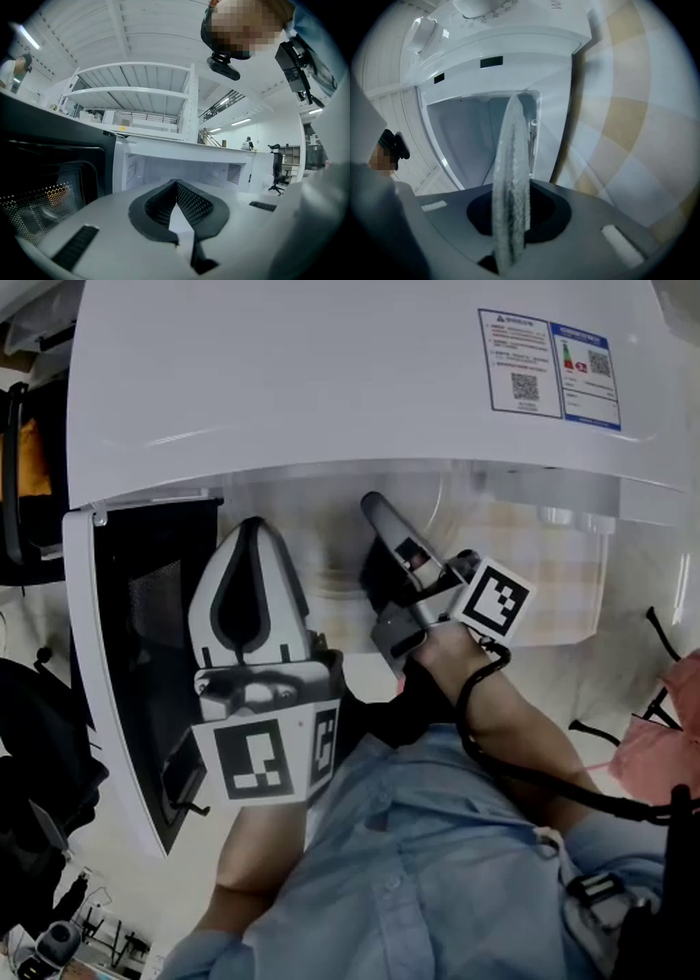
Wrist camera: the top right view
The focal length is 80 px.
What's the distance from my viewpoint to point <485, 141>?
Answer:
342 millimetres
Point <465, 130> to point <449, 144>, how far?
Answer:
69 millimetres
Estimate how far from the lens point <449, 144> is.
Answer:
137 millimetres
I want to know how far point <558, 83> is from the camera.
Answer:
69 millimetres
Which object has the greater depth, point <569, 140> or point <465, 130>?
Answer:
Point <465, 130>
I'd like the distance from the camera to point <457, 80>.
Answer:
69 millimetres
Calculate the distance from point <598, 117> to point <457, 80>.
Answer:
152 millimetres
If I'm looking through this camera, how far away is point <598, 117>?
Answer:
58 millimetres
